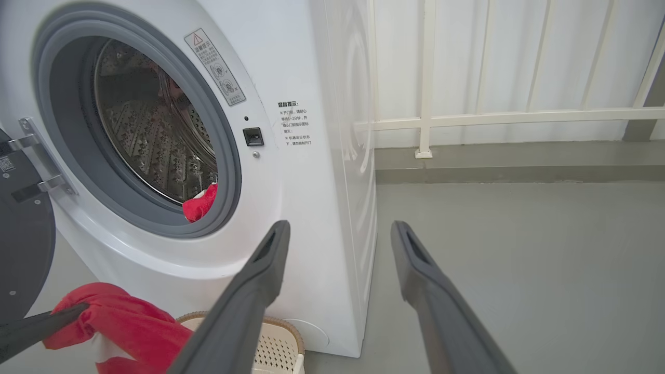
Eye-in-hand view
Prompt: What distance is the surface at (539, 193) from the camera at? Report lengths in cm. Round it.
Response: Around 93 cm.

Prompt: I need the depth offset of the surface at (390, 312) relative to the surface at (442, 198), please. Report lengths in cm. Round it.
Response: -39 cm, approximately.

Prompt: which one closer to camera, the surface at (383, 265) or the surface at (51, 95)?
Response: The surface at (51, 95) is closer to the camera.

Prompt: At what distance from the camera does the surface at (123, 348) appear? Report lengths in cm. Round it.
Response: 27 cm.

